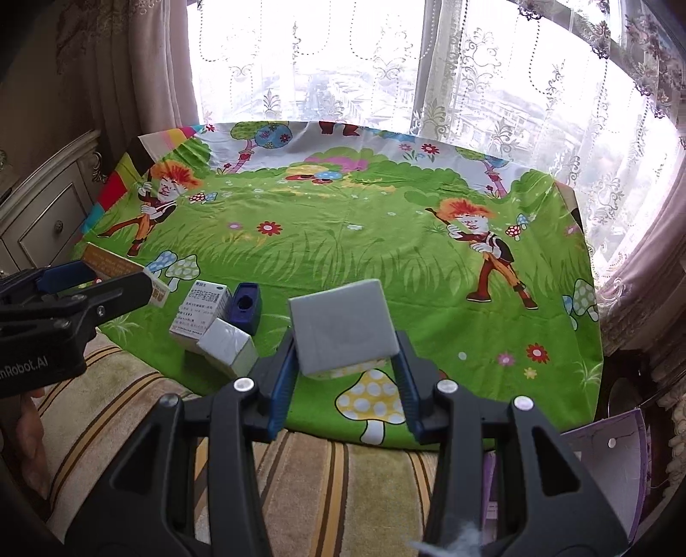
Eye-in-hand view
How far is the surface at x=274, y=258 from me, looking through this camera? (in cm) 33.4 centimeters.
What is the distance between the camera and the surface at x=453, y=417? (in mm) 61 millimeters.
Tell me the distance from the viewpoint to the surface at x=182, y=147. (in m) 0.484 meters.
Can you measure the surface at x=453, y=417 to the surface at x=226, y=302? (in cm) 23.9 centimeters.
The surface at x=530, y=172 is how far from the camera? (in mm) 434 millimeters.
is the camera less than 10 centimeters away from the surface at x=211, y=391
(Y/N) N.
